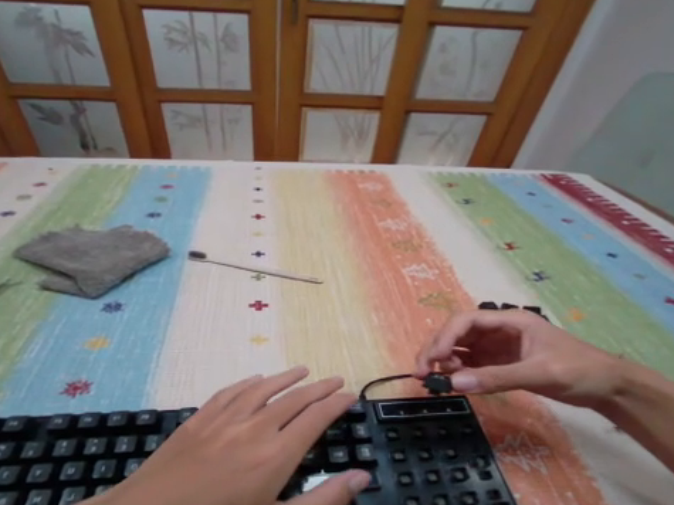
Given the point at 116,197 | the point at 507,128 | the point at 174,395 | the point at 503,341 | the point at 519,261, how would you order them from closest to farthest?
the point at 503,341
the point at 174,395
the point at 519,261
the point at 116,197
the point at 507,128

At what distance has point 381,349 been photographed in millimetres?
412

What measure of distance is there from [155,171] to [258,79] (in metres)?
1.45

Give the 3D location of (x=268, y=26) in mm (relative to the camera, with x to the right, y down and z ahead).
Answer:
(-276, -1170, 1831)

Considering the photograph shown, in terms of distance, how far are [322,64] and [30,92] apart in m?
1.27

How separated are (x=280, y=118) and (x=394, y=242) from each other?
5.802ft

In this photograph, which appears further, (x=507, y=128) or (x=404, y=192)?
(x=507, y=128)

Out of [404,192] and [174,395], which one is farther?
[404,192]

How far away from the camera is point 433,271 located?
54.9cm

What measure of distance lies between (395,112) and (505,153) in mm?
662

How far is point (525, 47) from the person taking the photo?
198.8 cm

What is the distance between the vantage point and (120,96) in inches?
77.22

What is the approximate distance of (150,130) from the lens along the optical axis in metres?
2.09

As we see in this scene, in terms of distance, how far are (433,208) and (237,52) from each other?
5.599ft

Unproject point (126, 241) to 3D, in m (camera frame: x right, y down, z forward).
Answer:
(-0.247, -0.016, 0.504)

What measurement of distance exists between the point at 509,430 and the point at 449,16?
209.1cm

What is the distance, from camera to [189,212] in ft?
2.08

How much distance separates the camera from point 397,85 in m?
2.09

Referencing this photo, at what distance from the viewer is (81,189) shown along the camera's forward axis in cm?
68.5

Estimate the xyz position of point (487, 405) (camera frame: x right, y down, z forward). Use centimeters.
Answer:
(12.7, 17.1, 36.6)

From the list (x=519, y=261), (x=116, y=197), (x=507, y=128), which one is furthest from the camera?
(x=507, y=128)

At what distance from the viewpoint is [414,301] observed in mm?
488
